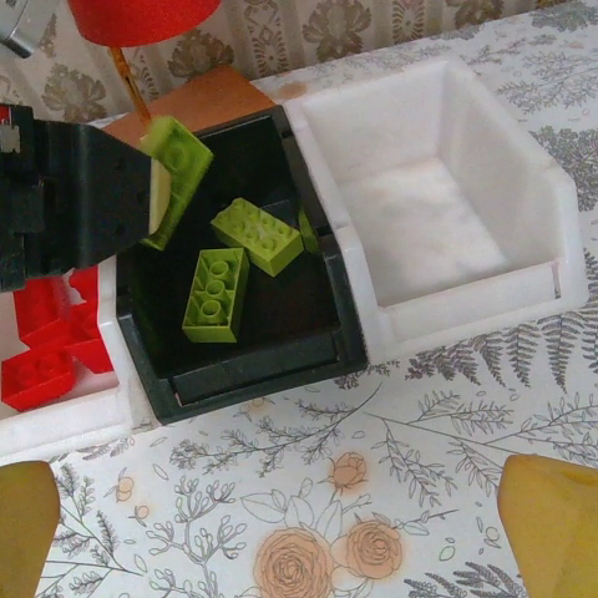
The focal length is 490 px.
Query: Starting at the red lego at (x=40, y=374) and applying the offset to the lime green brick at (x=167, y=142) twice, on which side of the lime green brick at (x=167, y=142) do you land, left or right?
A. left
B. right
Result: B
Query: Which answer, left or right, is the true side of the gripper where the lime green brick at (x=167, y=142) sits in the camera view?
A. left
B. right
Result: A
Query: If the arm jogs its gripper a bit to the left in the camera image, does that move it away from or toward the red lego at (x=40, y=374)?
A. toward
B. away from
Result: A
